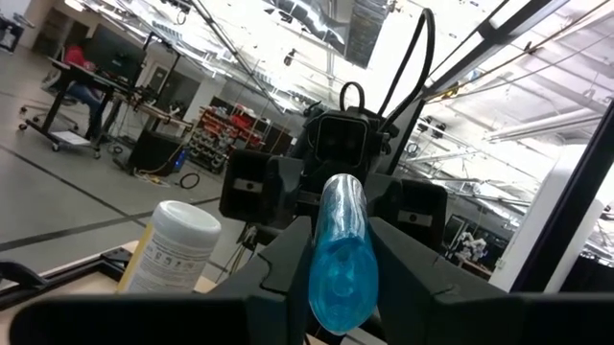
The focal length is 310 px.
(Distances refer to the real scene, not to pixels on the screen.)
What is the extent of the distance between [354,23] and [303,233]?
368.7cm

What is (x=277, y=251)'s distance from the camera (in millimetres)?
78

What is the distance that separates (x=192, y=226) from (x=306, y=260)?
0.398 metres

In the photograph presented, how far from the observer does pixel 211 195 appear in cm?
439.6

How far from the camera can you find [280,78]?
4.805 meters

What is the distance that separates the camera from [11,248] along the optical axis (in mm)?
1692

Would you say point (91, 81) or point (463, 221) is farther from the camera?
point (463, 221)

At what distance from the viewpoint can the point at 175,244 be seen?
43.3 cm

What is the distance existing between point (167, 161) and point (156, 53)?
1.799 meters

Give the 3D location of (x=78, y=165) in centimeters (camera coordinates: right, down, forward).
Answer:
(-236.4, -9.7, 313.8)

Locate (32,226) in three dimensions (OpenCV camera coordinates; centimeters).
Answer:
(-174.8, 32.7, 193.4)

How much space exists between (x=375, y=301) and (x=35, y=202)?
2.879 m

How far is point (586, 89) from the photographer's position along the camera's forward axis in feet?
9.275

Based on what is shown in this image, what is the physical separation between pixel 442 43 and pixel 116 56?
11.286ft

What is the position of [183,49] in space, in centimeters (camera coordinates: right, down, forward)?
(-195.4, -194.9, 478.7)

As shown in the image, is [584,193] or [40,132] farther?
[40,132]

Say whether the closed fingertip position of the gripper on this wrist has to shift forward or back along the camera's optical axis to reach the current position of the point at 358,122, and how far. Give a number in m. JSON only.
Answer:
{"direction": "forward", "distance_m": 0.172}

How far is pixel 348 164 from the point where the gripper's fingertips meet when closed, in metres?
0.177

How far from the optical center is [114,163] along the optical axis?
370.2cm

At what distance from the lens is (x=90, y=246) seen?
2.051 metres

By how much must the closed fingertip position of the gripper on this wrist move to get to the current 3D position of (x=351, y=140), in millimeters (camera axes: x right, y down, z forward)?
(28, -51, 176)

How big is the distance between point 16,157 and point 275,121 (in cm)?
305.1

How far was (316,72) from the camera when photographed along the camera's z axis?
185.86 inches

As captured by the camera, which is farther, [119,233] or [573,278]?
[573,278]

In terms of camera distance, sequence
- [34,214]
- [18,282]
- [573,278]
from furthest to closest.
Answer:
[573,278] → [34,214] → [18,282]

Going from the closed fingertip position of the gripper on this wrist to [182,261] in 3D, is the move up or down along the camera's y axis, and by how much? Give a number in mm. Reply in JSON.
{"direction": "down", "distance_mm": 104}

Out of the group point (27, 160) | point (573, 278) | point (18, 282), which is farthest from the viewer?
point (573, 278)
